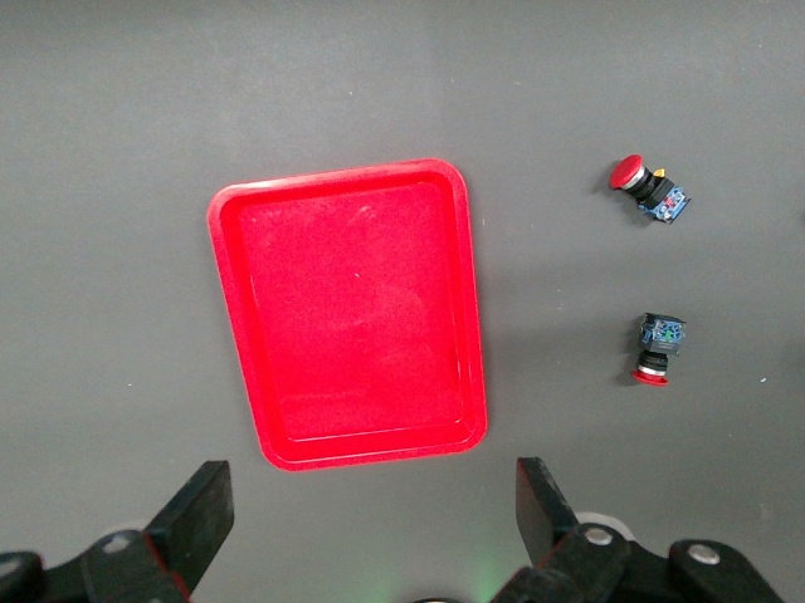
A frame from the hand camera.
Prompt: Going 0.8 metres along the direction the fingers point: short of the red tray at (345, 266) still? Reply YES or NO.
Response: NO.

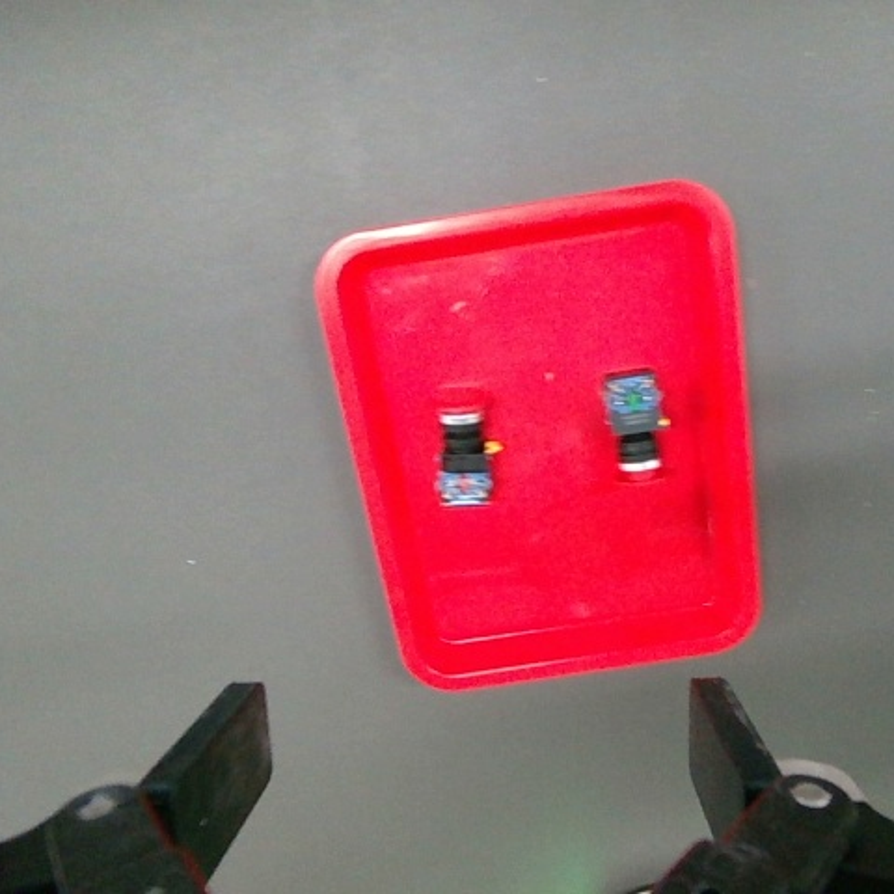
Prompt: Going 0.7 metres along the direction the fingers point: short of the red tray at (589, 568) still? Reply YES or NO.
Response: NO.

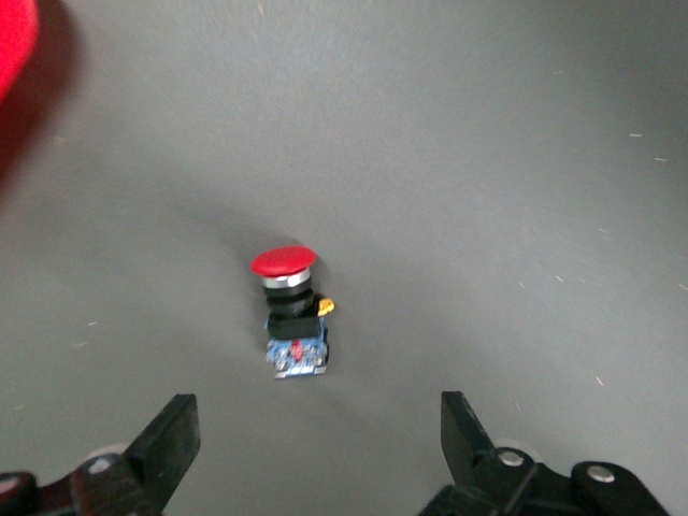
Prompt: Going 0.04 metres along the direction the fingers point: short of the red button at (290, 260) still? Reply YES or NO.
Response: YES.

